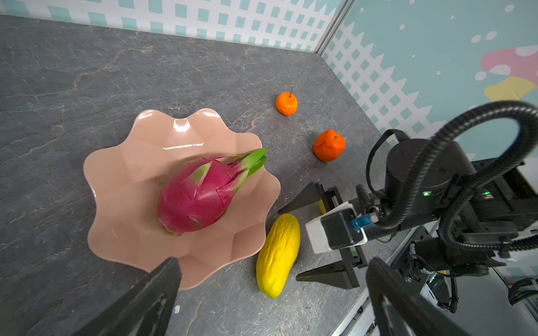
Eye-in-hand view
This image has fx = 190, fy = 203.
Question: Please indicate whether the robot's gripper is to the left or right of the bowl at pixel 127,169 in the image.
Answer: Right.

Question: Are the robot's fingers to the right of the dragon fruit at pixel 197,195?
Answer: Yep.

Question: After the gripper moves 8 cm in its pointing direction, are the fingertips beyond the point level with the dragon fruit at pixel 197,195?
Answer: Nope.

